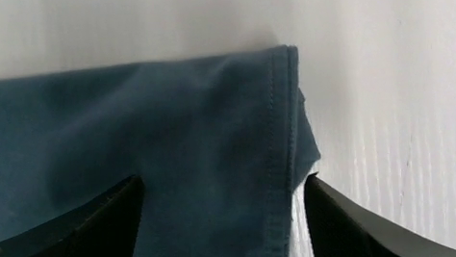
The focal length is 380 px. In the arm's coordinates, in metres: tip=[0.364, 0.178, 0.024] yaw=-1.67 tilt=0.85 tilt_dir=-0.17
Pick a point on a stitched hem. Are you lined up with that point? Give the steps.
Stitched hem: at (279, 148)
Spot straight below the gripper: (224, 182)
Offset right in the picture ~ 0.021 m
Offset up in the picture ~ 0.013 m
Picture right, in the arm's axes = (cos(yaw), sin(yaw)) = (cos(-1.67), sin(-1.67)) = (-0.099, -0.995)
Picture up, in the arm's axes = (-sin(yaw), cos(yaw)) = (0.995, -0.099)
Move = offset right * picture right + offset up * picture up = 0.021 * (-0.099, -0.995) + 0.013 * (0.995, -0.099) = (0.011, -0.022) m
Target = tip + move = (0.364, 0.178) + (0.011, -0.022) = (0.375, 0.156) m
Distance to move = sqrt(0.011**2 + (-0.022)**2) = 0.025 m
Lined up (within 0.02 m)? 0.025 >= 0.02, so no
